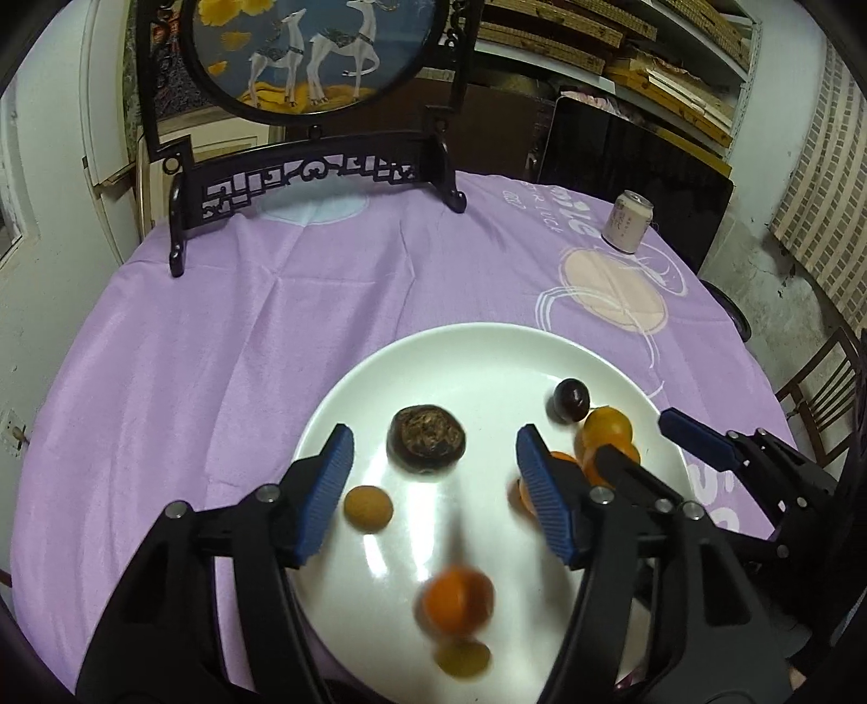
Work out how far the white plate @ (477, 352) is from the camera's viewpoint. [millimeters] Approximately 233 millimeters.
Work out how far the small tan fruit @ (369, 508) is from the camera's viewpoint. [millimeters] Approximately 149 millimeters.
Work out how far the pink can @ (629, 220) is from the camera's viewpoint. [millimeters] Approximately 413 millimeters.
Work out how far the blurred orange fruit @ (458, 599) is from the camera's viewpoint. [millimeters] Approximately 114 millimeters.
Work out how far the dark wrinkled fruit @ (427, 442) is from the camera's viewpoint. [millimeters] Approximately 174 millimeters.
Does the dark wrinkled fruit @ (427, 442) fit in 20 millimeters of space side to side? No.
